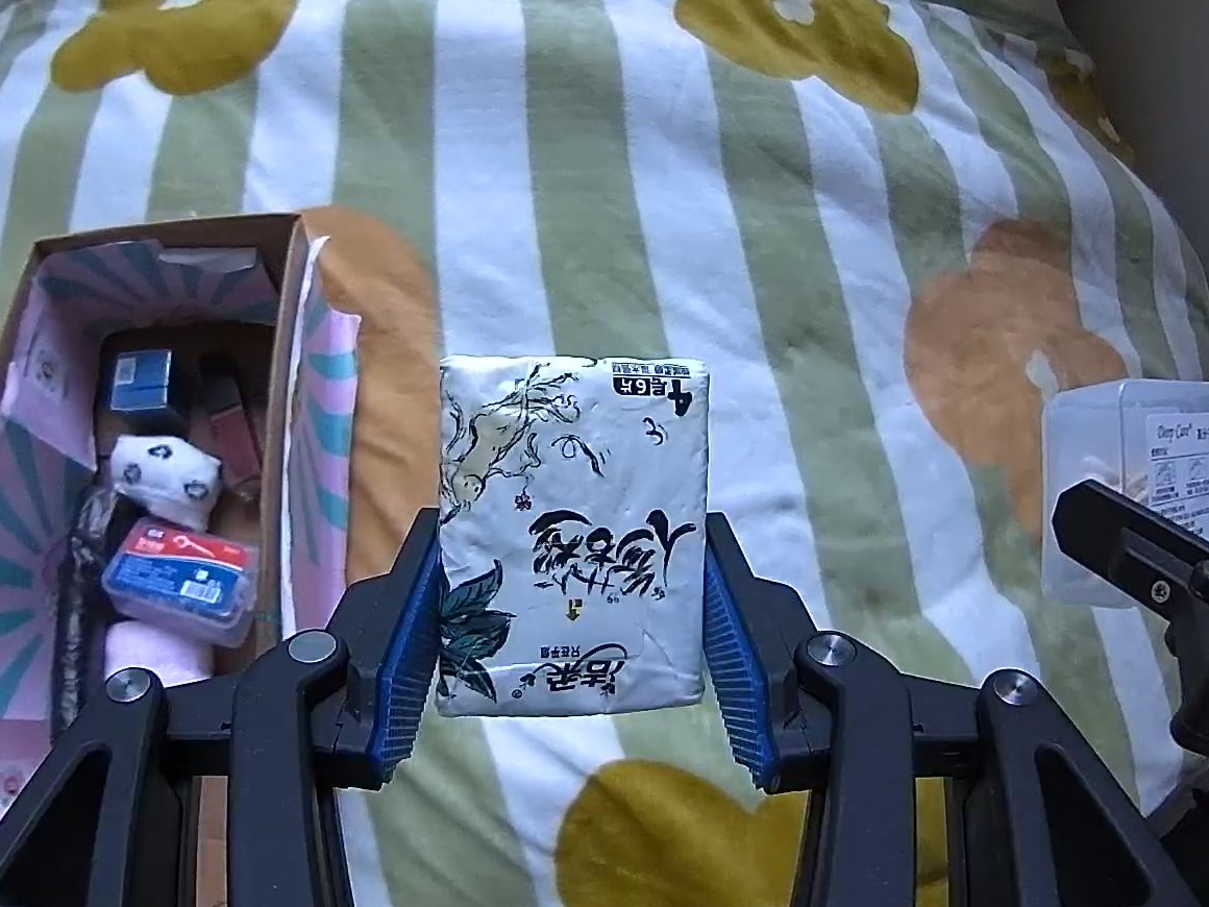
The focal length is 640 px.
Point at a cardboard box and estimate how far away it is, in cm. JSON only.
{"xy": [199, 285], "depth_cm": 31.1}
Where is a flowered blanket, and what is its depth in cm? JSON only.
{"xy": [564, 111], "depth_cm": 43.7}
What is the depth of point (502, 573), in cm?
9.4
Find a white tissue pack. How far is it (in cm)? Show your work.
Location: (570, 464)
Opposite edges: (440, 535), (704, 539)
Apparent size = √((704 − 440)² + (539 − 535)²) = 264 px
Actual size ≈ 4.1 cm
Distance = focal length × actual size / apparent size = 640 × 4.1 / 264 = 9.9 cm
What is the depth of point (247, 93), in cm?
40.2
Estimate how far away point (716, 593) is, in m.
0.09
